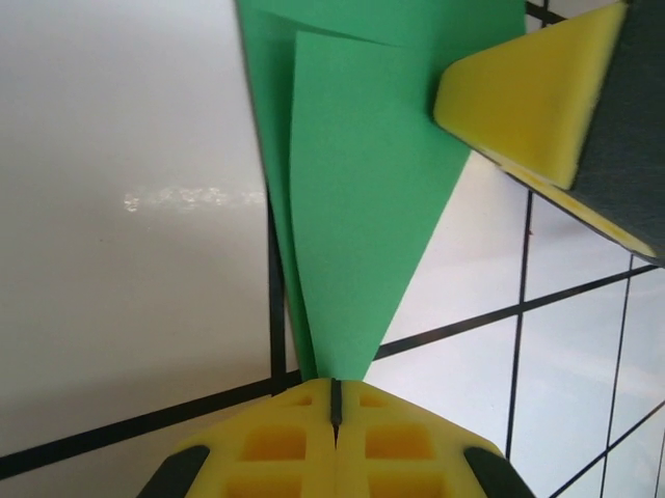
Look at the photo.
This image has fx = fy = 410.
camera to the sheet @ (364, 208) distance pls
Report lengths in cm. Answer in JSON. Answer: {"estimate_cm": 9.7}
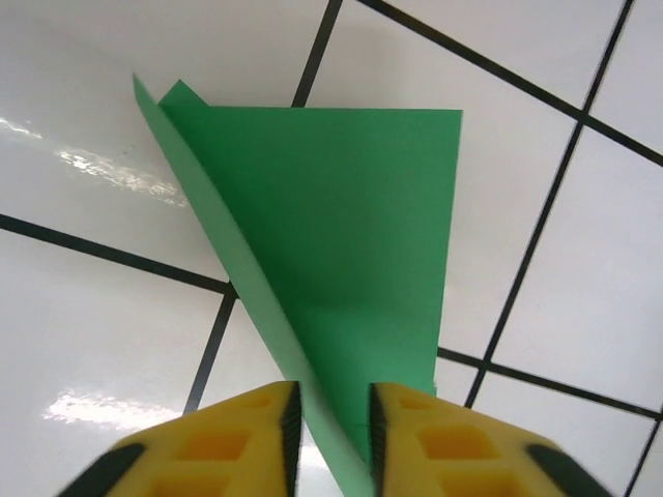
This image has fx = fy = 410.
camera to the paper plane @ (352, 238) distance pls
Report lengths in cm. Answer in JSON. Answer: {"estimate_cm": 13.2}
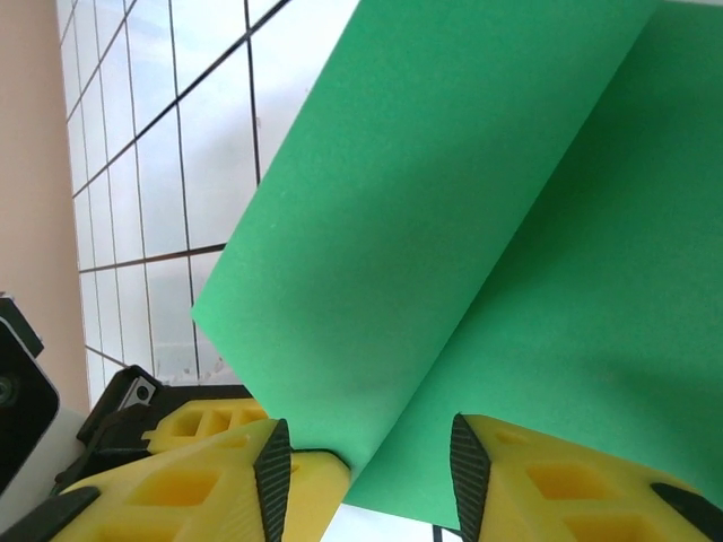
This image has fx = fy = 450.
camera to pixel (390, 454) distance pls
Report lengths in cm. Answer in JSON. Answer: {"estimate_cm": 16.0}
